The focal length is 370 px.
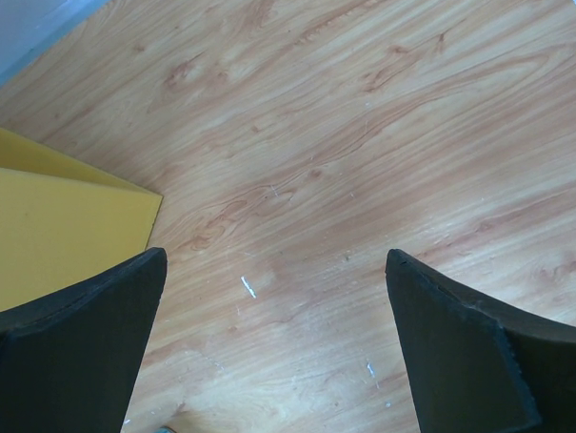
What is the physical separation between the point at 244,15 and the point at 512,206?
336mm

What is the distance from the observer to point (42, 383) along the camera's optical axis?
0.259ft

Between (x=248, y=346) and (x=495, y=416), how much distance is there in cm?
33.5

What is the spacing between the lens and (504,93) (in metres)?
0.317

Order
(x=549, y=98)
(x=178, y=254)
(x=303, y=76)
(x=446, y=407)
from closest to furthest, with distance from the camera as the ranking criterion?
(x=446, y=407) < (x=549, y=98) < (x=303, y=76) < (x=178, y=254)

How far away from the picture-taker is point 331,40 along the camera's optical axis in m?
0.372

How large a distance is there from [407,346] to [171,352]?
35.1 centimetres

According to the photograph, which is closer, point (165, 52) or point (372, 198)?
point (372, 198)

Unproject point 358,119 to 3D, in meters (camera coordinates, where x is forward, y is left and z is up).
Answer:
(0.358, -0.069, 0.094)

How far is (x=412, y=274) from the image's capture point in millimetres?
118

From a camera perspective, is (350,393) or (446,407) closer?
(446,407)

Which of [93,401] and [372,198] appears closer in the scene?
[93,401]

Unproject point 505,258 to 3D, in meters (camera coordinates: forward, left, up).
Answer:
(0.311, -0.184, -0.036)

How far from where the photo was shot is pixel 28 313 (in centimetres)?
8.6

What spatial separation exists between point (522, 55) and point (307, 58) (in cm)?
19.5

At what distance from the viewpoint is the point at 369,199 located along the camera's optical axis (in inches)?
13.81

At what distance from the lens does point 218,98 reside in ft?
1.350

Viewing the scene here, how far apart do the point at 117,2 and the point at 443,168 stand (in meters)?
0.449

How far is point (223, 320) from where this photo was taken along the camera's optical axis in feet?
1.292

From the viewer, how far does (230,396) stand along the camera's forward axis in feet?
1.268

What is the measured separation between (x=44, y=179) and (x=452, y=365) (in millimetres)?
311

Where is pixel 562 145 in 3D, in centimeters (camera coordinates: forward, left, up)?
(30.1, -22.8, 5.9)

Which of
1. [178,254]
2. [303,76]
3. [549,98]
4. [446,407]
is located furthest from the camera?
[178,254]
